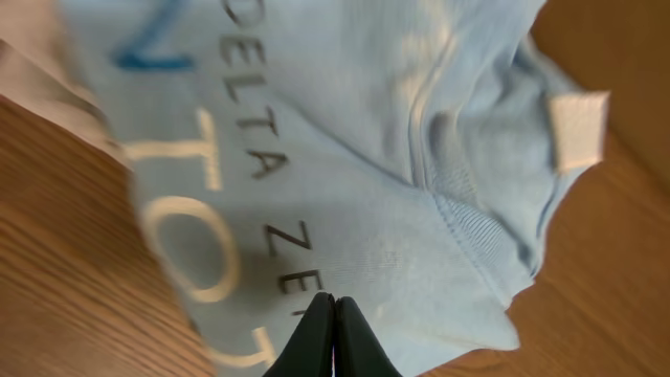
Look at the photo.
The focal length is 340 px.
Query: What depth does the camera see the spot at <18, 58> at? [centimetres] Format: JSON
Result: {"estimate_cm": 19.6}
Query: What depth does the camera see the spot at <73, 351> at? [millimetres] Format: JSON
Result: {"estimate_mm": 238}
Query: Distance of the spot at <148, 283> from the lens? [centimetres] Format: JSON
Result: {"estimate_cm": 24.9}
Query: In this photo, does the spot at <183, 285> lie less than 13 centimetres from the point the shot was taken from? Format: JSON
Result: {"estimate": false}
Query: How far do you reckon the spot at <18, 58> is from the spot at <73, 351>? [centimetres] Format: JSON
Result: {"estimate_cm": 19.5}
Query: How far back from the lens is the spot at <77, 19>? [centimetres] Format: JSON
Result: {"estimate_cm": 19.9}
